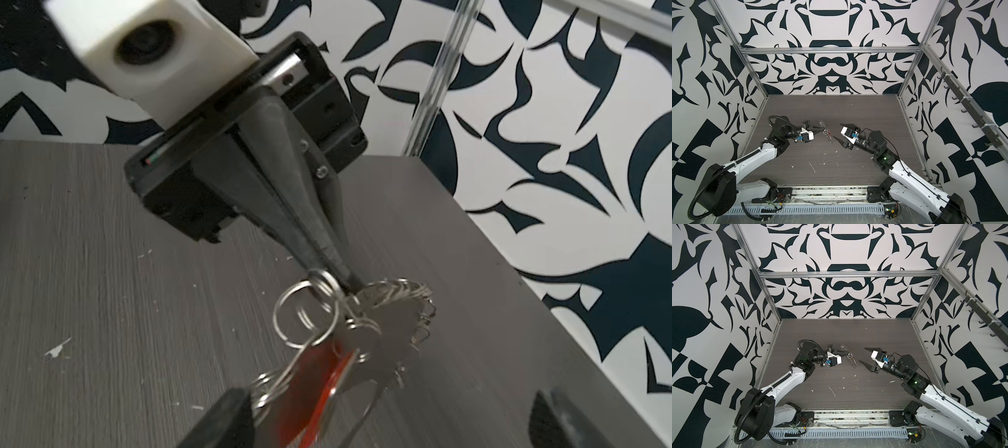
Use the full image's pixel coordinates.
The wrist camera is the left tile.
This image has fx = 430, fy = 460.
Teleop check — nudging the hand 30 millimetres forward, would it still be short of the keys seen at (399,302)?
Answer:
Yes
Is the closest approach of the TCP's axis to the keys seen at (399,302) within 20 millimetres?
Answer:
No
what's the forward distance to the red tag seen at (315,392) from the fingertips along the gripper's axis
[millimeters] Tell me briefly.
Answer:
40 millimetres from the fingertips.
Is the red tag seen at (315,392) sitting left or right of the fingertips? Tell me briefly.
Answer:
Left, that's it.
